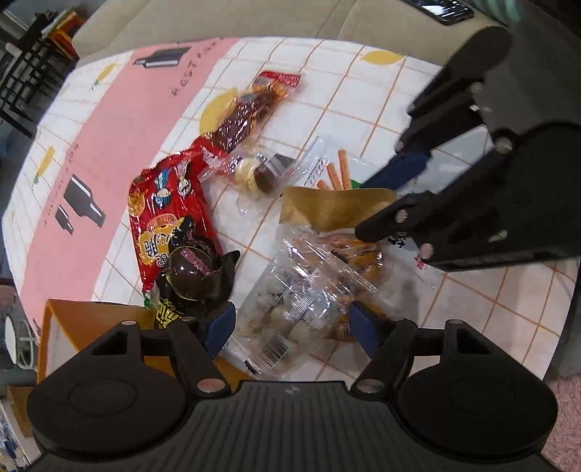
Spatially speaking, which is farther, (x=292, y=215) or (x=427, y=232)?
(x=292, y=215)

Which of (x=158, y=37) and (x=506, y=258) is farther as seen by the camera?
(x=158, y=37)

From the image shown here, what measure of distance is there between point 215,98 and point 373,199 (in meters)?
0.227

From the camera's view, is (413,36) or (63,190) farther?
(63,190)

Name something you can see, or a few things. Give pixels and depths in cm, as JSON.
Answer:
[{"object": "orange box", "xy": [91, 320], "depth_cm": 14.5}]

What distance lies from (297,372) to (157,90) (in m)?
0.399

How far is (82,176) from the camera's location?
0.330 m

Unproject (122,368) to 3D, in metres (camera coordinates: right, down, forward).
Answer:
(-0.047, 0.035, 0.059)

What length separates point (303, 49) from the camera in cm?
25.6

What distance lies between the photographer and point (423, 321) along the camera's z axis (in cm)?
17.4

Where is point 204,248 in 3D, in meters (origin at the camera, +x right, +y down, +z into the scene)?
(-0.067, 0.005, 0.203)

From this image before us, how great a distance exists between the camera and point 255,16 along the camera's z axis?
31.6 centimetres

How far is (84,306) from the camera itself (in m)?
0.155

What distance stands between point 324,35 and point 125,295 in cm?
40.9

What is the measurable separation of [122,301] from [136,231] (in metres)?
0.090

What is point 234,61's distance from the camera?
0.280 meters

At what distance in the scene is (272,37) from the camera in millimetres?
280

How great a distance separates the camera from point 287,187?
19.3 centimetres
